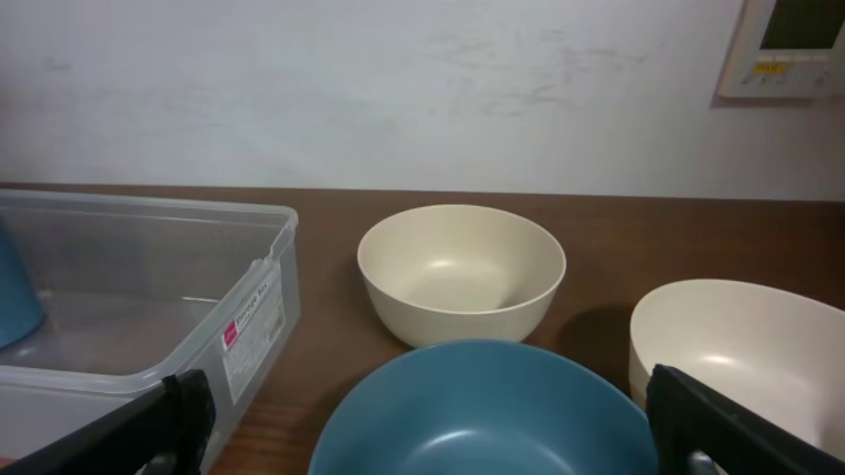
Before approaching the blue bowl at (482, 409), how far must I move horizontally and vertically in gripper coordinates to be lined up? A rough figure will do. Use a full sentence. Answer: The sideways and vertical offset from the gripper's axis to the blue bowl at (482, 409) is 4 centimetres to the right and 14 centimetres down.
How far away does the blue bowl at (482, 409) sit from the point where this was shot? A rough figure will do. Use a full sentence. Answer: The blue bowl at (482, 409) has a depth from the camera of 26 centimetres.
